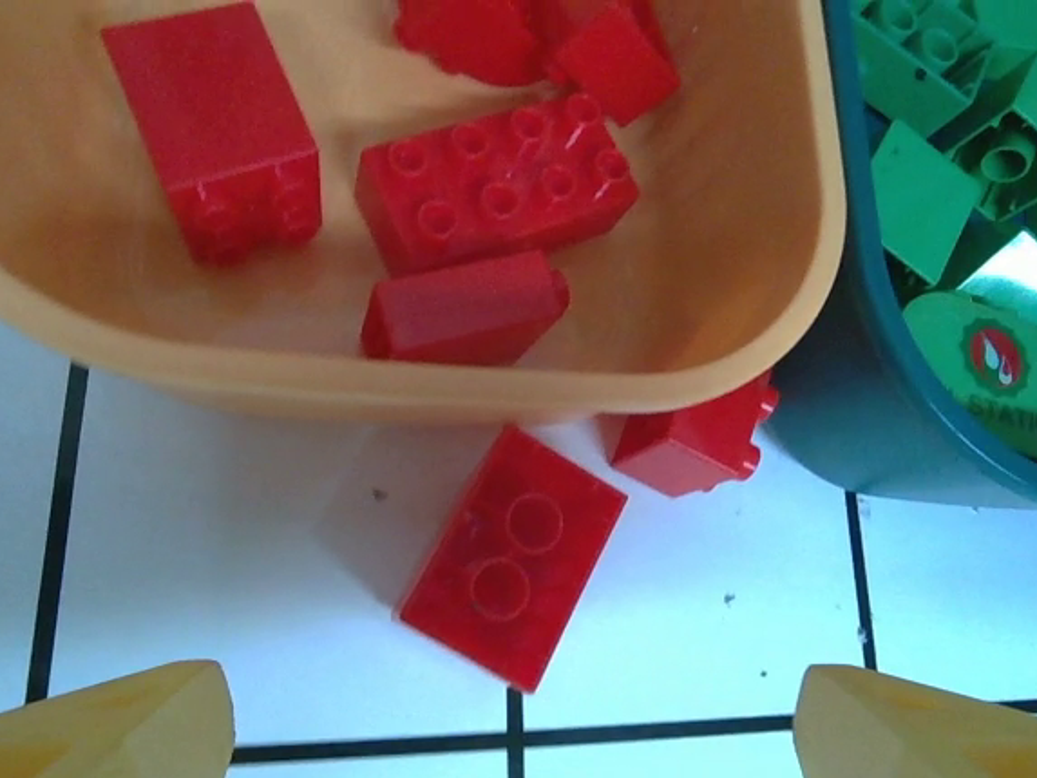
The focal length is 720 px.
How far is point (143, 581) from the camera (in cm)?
15.2
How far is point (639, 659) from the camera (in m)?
0.18
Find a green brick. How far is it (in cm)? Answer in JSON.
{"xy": [927, 198], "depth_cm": 18.9}
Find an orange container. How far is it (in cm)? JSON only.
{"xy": [49, 225], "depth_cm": 13.2}
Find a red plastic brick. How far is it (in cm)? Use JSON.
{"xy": [496, 592], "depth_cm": 14.9}
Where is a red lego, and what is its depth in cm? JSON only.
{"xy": [532, 176], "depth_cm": 17.0}
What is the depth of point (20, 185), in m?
0.12
